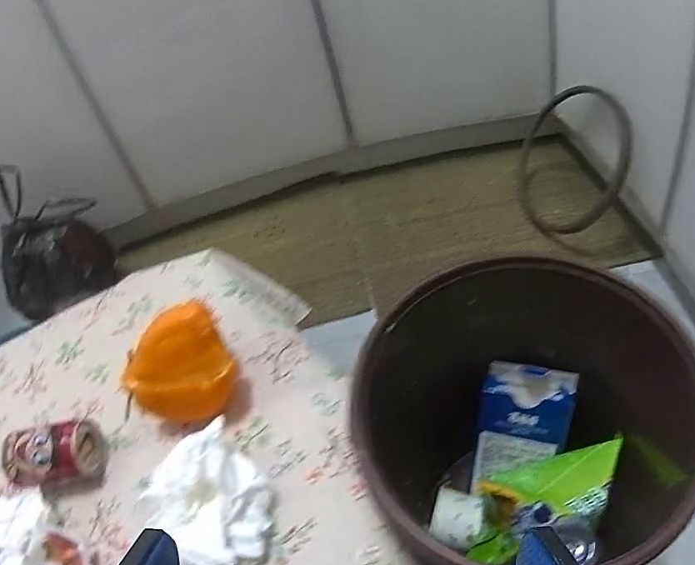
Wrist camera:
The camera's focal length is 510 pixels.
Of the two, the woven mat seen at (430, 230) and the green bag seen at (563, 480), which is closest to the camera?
the green bag
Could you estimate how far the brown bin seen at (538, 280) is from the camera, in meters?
0.402m or so.
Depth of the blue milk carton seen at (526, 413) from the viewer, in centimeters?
46.4cm from the camera.
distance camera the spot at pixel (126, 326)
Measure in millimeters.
The spot at pixel (126, 326) sits about 485mm away.
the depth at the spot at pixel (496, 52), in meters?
I'd estimate 0.845m.
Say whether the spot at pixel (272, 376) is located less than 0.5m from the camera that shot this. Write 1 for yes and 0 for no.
1
